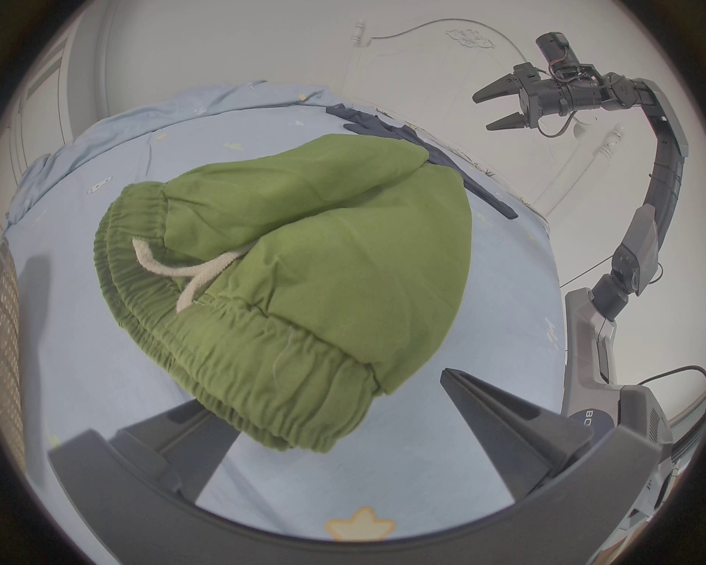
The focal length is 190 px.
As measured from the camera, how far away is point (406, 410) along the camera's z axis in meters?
0.100

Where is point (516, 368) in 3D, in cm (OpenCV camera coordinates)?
(15.4, 8.2, 13.6)

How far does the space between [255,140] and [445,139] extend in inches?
33.36

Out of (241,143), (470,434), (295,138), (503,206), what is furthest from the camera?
(503,206)

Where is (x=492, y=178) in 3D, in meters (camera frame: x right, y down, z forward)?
(0.588, -0.441, 0.635)

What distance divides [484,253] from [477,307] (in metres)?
0.109

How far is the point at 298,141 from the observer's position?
0.292 meters

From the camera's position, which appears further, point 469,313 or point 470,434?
point 469,313

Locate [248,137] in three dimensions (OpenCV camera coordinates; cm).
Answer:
(-19.0, -26.1, 26.4)

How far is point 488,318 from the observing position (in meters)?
0.162

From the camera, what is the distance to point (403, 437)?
9.0cm

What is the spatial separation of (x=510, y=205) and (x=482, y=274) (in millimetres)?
514

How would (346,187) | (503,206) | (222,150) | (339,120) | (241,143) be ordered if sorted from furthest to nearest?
(339,120)
(503,206)
(241,143)
(222,150)
(346,187)

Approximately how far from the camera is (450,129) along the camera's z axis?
2.162ft

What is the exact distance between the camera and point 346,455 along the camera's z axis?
0.257 feet

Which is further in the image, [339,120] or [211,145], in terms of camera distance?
[339,120]

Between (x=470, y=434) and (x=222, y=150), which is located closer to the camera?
(x=470, y=434)

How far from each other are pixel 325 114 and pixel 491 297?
0.699 meters

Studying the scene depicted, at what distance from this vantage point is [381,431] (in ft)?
0.295

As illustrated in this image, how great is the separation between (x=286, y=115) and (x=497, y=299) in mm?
633

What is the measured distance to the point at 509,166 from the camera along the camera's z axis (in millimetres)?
573

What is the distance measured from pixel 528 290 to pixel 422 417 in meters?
0.260
